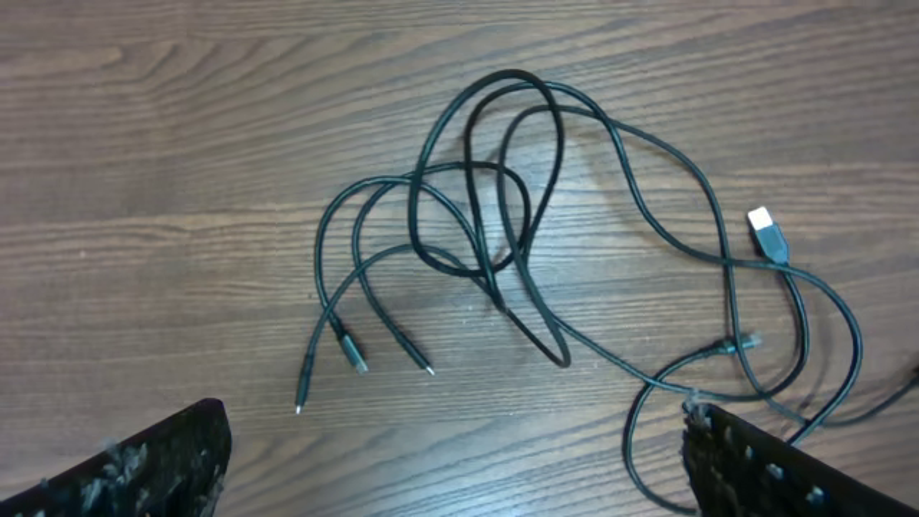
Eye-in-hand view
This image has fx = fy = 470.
The lateral move that lines the hand up with the silver USB plug is 221 millimeters to the right.
Ignoring sideways offset, the silver USB plug is ahead of the fingertips along the gripper's axis by 237 millimeters.
